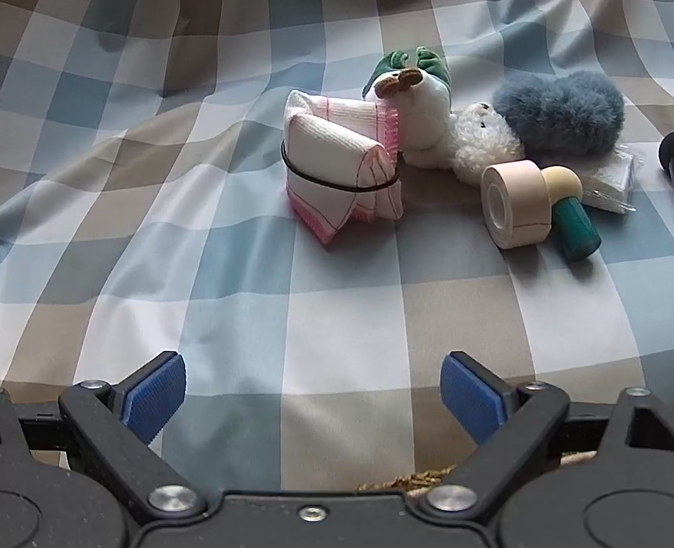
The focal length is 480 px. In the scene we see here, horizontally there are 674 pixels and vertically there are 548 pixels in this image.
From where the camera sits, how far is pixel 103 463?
6.7cm

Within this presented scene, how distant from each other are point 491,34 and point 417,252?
0.917 feet

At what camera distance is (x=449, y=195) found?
0.300 metres

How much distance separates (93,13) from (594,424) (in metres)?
0.588

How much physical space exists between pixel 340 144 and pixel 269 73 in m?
0.287

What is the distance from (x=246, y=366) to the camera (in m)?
0.235

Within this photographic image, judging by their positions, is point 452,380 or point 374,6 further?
point 374,6

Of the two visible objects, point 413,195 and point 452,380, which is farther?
point 413,195

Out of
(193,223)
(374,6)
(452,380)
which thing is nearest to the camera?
(452,380)

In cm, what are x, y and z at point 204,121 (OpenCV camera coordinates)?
(-12.4, -14.3, 41.7)

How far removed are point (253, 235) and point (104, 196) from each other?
0.512ft

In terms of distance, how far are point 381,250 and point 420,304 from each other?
4.5 cm

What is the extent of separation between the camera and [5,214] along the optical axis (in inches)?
12.74

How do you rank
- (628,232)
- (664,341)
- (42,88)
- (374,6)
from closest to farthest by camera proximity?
(664,341)
(628,232)
(42,88)
(374,6)

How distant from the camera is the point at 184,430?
217 millimetres

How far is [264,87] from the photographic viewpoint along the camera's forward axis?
449 millimetres

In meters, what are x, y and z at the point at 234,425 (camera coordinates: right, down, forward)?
(-0.049, 0.074, 0.217)

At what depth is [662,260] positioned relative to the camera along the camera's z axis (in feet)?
0.789

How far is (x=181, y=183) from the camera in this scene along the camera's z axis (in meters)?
0.342

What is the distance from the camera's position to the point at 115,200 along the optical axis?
1.150 ft

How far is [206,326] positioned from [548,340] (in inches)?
7.17

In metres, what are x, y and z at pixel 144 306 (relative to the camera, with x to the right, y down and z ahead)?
(-0.114, 0.020, 0.265)

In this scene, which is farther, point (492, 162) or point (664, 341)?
point (492, 162)
